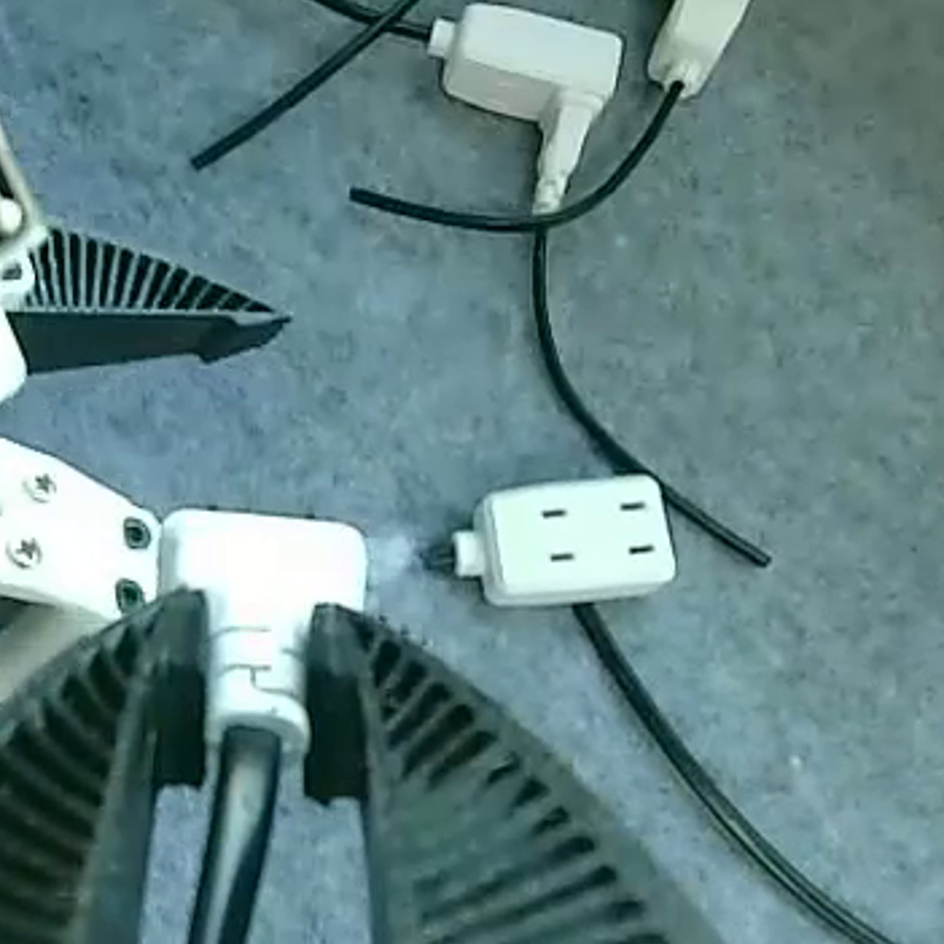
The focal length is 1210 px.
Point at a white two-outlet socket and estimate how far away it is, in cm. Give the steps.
Location: (571, 541)
Endpoints: (454, 554), (671, 533)
Apparent size = sqrt((671 - 454)^2 + (554 - 533)^2) = 218 px
Actual size ≈ 5.7 cm
Depth = focal length * actual size / apparent size = 1210 * 5.7 / 218 = 31.6 cm
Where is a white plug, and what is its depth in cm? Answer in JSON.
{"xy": [259, 568], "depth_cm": 13.5}
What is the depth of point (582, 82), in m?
0.357
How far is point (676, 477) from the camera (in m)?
0.349
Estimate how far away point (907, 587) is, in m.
0.351
